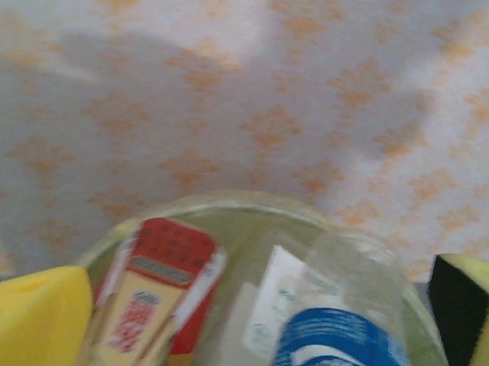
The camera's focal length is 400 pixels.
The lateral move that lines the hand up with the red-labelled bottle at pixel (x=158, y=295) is 5cm to the left.
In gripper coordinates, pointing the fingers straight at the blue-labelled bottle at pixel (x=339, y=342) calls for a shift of 4cm to the right and 10cm down.
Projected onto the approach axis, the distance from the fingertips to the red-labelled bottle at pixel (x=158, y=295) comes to 8cm.
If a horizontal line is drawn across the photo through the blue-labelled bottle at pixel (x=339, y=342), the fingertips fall above it.
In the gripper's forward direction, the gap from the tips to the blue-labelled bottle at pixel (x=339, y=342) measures 5cm.
